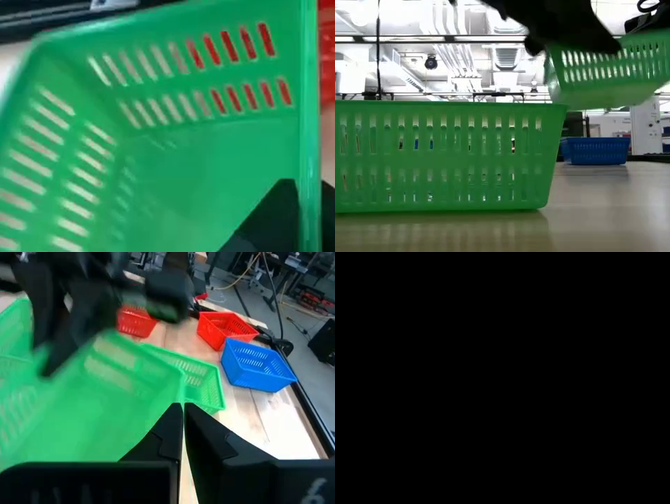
Input: Where along the depth axis is the surface at (126, 51), counting from the camera? A rough figure will do.
Output: 18 centimeters
Input: How far away does the surface at (159, 158) sit from the point where this was shot? A rough figure will do.
Output: 20 centimeters
Input: Tell me the distance between the surface at (159, 158) and the surface at (176, 80). A rough figure will do.
Output: 4 centimeters
Input: Is the surface at (135, 241) more in the foreground than the surface at (99, 123)?
Output: yes
Input: Compared with the surface at (12, 1), is the surface at (314, 192) farther from the camera?
Output: no
Input: Taking depth into account, what's the distance between the surface at (99, 123) and the surface at (12, 1)? A rough figure will do.
Output: 35 centimeters
Input: Report the point-to-point distance between the surface at (135, 241) and the surface at (314, 192). A rough figure will do.
Output: 11 centimeters
